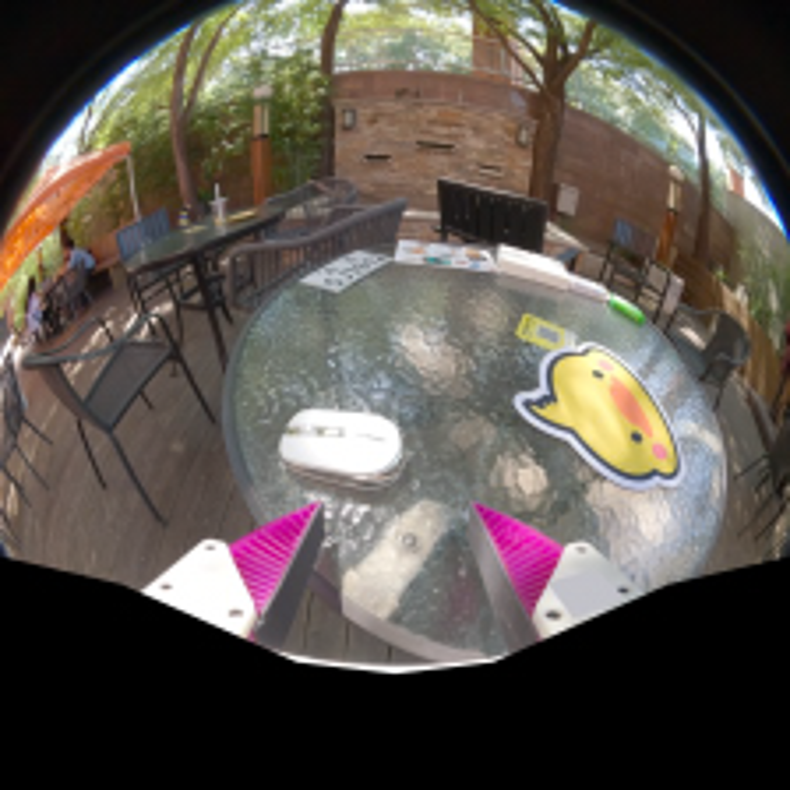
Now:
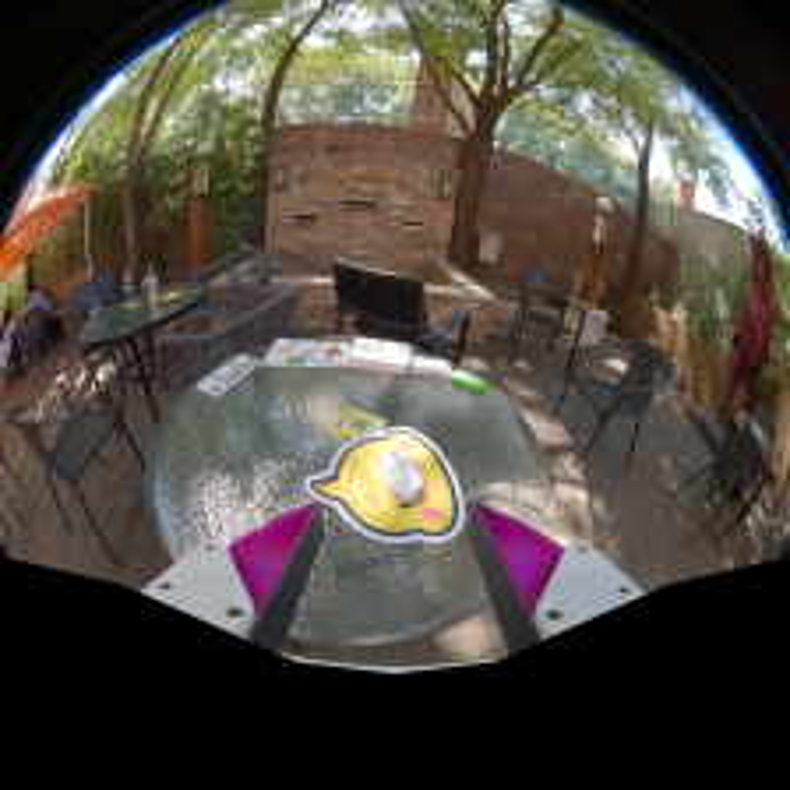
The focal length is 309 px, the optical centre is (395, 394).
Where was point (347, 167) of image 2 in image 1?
[418, 110]
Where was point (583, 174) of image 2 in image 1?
[649, 142]
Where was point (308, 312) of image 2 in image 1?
hidden
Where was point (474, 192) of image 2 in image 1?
[551, 142]
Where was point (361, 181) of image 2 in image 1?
[434, 124]
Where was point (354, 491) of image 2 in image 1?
[580, 419]
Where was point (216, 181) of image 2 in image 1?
[278, 123]
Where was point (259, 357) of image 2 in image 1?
[384, 254]
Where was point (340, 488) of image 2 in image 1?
[562, 413]
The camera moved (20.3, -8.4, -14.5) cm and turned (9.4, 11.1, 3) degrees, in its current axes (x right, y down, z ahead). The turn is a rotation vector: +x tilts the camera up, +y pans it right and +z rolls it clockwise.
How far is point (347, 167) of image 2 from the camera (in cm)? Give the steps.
Same point in image 1: (418, 110)
Lens distortion: too large to triangulate
Depth by eye ≈ 325.0 cm
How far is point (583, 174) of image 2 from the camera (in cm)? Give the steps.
Same point in image 1: (649, 142)
Lens distortion: too large to triangulate
Depth by eye ≈ 337.2 cm
